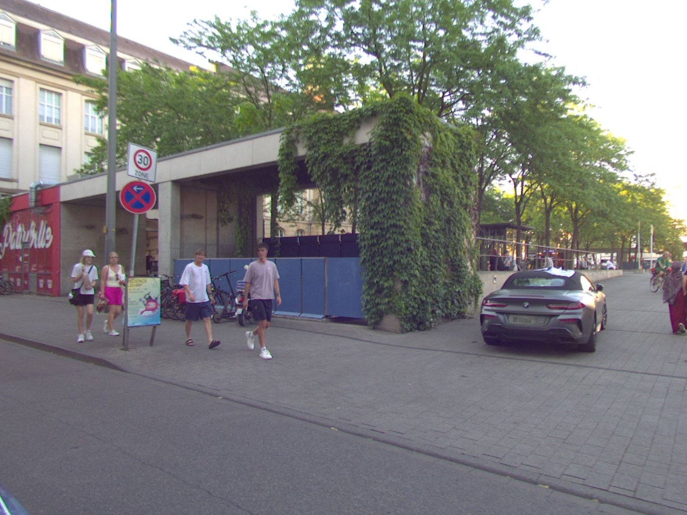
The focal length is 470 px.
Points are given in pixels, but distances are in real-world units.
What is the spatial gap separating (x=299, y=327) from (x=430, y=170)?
473 centimetres

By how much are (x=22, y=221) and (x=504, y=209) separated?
1577 inches

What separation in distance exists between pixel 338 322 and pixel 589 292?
19.5 ft

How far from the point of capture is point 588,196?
77.7ft

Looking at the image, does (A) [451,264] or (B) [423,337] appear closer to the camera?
(B) [423,337]

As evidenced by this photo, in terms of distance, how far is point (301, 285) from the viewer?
12.2 meters

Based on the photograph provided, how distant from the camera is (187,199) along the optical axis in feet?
56.6

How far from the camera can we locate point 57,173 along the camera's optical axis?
4110cm

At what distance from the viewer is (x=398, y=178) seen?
9965 mm

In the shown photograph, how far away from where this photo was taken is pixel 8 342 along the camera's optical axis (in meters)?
10.5

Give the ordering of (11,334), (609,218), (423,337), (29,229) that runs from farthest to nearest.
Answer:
(609,218) → (29,229) → (11,334) → (423,337)

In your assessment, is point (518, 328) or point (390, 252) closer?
point (518, 328)

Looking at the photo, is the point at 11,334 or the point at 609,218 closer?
the point at 11,334

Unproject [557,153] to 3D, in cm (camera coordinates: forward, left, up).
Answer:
(1546, -721, 342)

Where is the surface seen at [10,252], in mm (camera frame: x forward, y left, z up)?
(26247, 17871, 259)

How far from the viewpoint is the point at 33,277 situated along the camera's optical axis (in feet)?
78.8

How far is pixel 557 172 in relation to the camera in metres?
17.5

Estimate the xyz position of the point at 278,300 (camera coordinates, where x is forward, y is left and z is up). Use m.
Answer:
(8.03, 1.09, -0.71)

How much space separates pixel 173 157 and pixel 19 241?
48.8 feet

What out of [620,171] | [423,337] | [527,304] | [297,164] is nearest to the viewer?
[527,304]

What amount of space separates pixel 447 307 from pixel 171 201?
9.98 meters

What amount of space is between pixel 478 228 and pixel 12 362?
1096 cm

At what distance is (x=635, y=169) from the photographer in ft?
117
